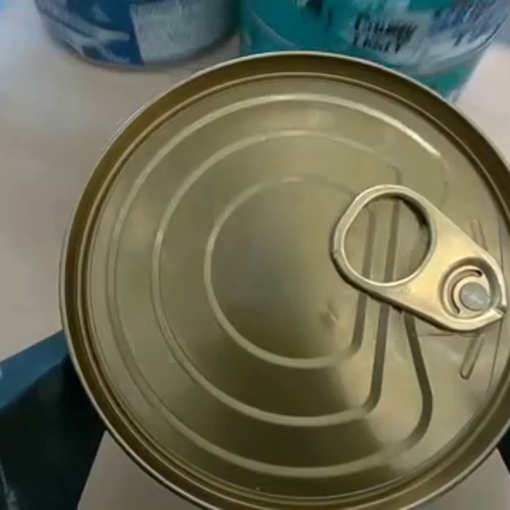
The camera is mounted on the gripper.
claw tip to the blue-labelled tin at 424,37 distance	8 cm
